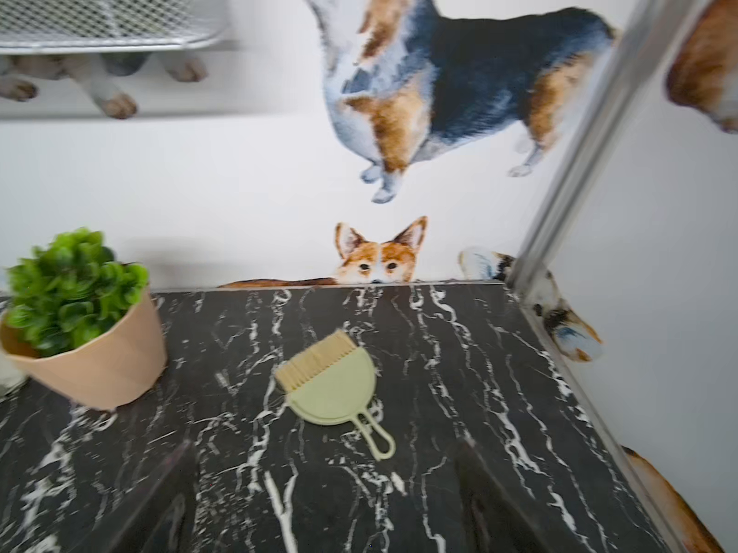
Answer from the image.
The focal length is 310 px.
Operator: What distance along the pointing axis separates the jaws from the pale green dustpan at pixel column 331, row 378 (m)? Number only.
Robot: 0.236
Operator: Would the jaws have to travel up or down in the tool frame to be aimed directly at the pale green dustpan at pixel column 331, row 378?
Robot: down
